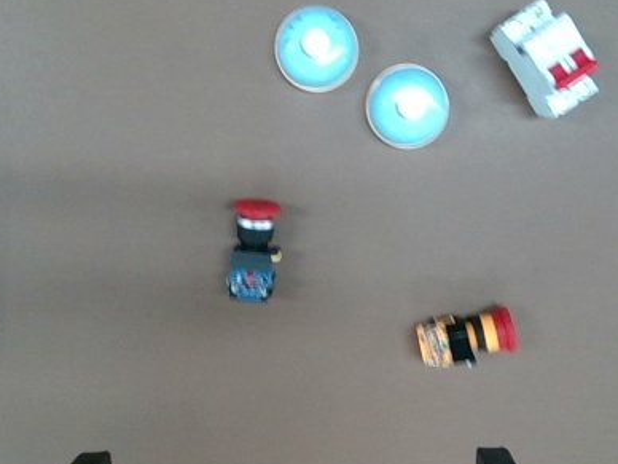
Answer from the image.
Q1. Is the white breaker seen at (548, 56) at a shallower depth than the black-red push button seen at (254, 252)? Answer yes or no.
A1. yes

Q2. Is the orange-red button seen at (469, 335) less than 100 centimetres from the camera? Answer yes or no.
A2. yes

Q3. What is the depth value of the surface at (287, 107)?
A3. 49.4 centimetres

